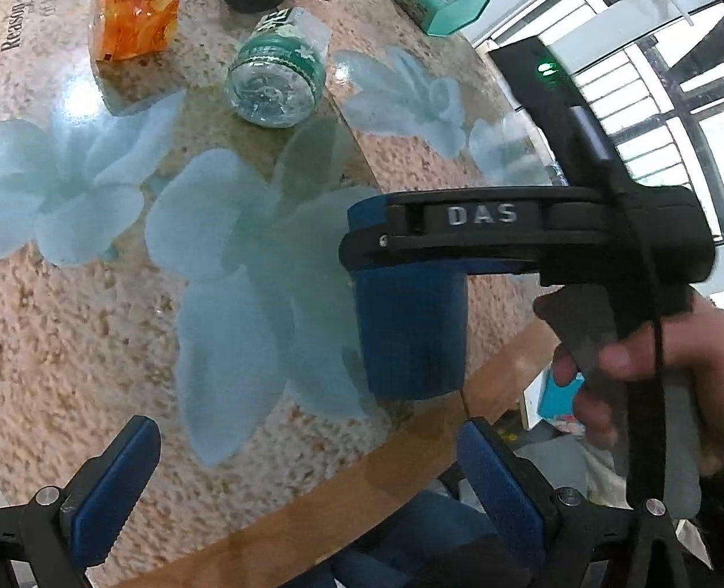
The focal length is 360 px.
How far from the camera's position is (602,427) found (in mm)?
122

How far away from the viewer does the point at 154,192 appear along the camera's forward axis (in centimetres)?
18.5

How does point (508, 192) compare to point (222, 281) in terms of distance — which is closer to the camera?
point (508, 192)

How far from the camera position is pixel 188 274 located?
0.618ft

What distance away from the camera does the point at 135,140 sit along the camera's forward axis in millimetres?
182

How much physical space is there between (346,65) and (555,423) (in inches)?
31.11

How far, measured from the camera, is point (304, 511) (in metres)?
0.196

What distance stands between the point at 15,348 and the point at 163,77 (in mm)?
211

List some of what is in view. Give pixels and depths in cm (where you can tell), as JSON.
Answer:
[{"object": "orange packet", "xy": [133, 26]}, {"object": "cup", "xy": [412, 334], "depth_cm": 19.4}, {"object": "green-labelled bottle", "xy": [279, 77], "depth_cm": 18.2}, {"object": "round table", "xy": [48, 326], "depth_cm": 13.9}]

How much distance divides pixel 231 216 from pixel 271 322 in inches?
2.80

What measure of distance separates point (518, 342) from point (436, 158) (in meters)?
0.195

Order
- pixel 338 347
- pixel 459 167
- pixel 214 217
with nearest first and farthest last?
pixel 214 217
pixel 338 347
pixel 459 167

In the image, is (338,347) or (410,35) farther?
(410,35)

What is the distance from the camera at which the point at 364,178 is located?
268mm

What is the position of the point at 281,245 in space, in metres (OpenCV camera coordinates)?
(-0.051, -0.031, 0.222)

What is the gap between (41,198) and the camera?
14.4 cm

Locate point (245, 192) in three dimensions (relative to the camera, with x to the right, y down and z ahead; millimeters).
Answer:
(-74, -67, 215)

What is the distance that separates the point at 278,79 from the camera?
0.183 m
